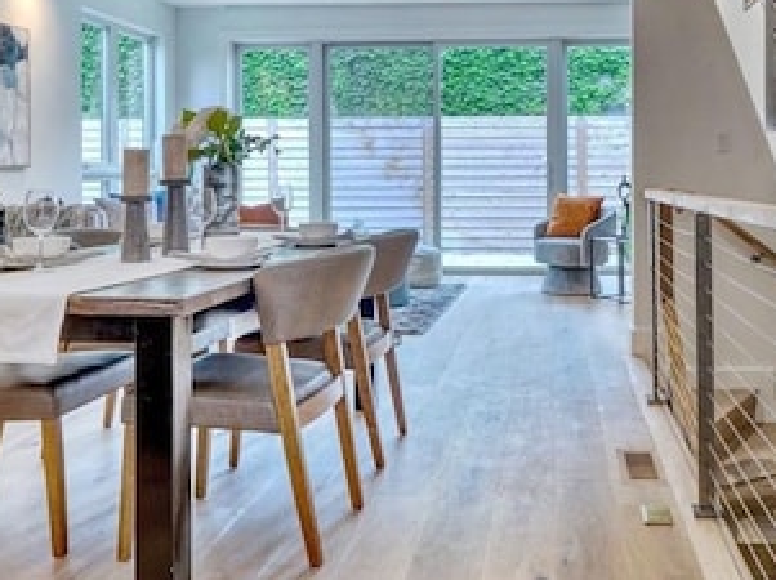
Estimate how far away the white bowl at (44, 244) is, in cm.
263.3
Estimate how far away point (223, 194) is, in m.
3.215
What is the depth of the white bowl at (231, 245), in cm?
280.0
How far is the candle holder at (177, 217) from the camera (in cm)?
285.0
